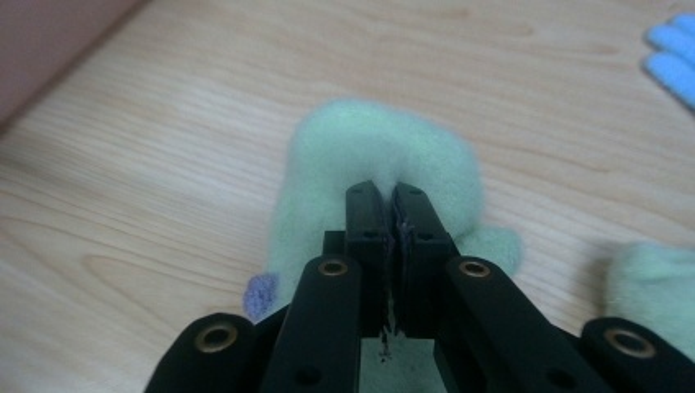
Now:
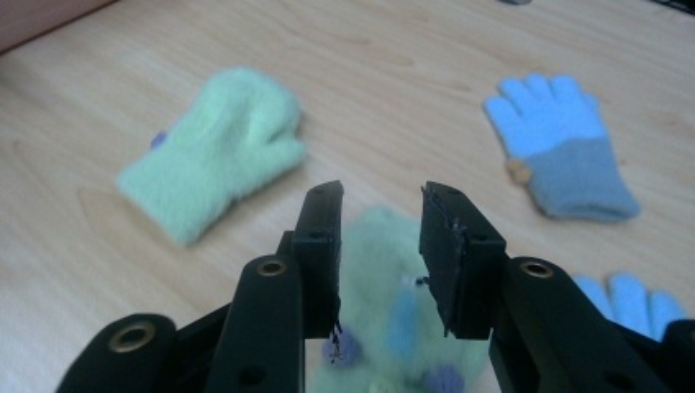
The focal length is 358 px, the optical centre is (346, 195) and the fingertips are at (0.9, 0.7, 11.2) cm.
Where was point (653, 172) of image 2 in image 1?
out of view
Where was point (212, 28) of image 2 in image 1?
[269, 31]
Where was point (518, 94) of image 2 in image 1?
[686, 44]
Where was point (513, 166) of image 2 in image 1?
out of view
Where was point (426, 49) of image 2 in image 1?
[539, 9]
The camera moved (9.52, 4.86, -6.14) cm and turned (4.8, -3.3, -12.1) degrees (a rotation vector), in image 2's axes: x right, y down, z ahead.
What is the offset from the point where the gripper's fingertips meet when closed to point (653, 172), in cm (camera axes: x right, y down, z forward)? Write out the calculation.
Match in image 1: out of view, so can't triangulate
Estimated depth ≈ 24.0 cm
Right of the camera ≈ 20.8 cm
Down from the camera ≈ -1.6 cm
From the fingertips = (right, down, depth) − fingertips = (20.8, -1.6, 24.0) − (0.9, 0.7, 11.2) = (19.9, -2.3, 12.8) cm
If I closed now, would that point be between the fingertips? no
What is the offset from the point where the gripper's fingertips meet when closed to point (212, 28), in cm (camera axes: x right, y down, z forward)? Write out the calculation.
Match in image 1: (269, 31)
Lens distortion: small
With the camera's turn undone = (269, 31) rotated by (-4.8, 3.3, 12.1) degrees = (324, 57)
Shift in x = 324 − 212 = 112 px
Pixels from centre = 324 − 346 = -22 px
Depth = (focal length × move right − pixels from centre × move ahead) / shift = (358 × 9.52 − (-22) × (-6.14)) / 112 = (3408.16 − 135.08) / 112 = 3273.08 / 112 = 29.2 cm
Right of the camera ≈ -11.1 cm
Down from the camera ≈ -13.9 cm
From the fingertips = (right, down, depth) − fingertips = (-11.1, -13.9, 29.2) − (0.9, 0.7, 11.2) = (-12.0, -14.6, 18.0) cm
If I closed now, would that point be between the fingertips? no
